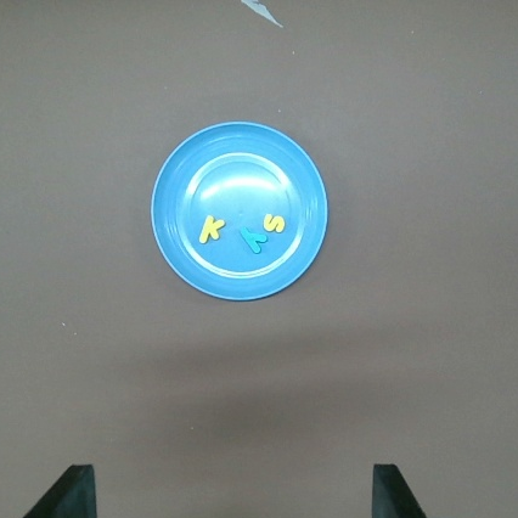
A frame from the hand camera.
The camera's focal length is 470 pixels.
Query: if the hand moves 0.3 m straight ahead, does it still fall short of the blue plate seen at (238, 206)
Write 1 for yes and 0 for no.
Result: 1
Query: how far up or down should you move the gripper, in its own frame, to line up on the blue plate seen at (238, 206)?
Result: up: 0.134 m
